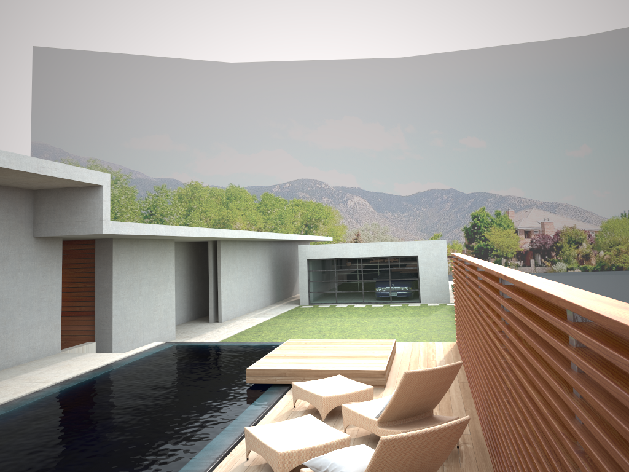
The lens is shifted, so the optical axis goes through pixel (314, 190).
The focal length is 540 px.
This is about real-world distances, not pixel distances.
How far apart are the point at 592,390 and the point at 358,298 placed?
23.7 metres

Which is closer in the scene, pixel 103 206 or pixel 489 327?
pixel 489 327

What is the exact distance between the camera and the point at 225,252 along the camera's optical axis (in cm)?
2052

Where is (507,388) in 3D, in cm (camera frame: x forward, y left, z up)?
(361, -128, -132)

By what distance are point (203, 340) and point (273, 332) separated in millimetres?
2306

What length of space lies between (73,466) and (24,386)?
392 cm

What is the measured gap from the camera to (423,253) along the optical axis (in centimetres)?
2435

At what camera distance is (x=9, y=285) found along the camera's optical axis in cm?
987

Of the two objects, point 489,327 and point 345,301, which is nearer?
point 489,327

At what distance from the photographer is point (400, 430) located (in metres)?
4.87

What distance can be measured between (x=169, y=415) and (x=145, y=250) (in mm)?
8678

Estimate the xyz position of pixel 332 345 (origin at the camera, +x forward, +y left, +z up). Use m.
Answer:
(9.44, -0.30, -2.70)

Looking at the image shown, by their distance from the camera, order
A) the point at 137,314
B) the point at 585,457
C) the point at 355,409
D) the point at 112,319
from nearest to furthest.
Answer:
the point at 585,457 → the point at 355,409 → the point at 112,319 → the point at 137,314

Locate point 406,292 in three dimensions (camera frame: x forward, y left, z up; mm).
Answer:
(24477, -4169, -4589)

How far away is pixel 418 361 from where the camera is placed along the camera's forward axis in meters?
9.02

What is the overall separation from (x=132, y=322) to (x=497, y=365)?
463 inches

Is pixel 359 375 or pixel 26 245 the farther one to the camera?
pixel 26 245

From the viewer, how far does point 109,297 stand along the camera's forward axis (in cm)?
1307

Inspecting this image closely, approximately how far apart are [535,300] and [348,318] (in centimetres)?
1784

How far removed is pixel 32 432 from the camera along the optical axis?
6.11 metres

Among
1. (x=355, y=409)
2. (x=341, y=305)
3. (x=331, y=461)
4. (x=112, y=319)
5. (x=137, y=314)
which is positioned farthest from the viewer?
(x=341, y=305)

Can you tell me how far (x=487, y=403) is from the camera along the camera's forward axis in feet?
16.5

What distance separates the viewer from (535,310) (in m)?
2.37
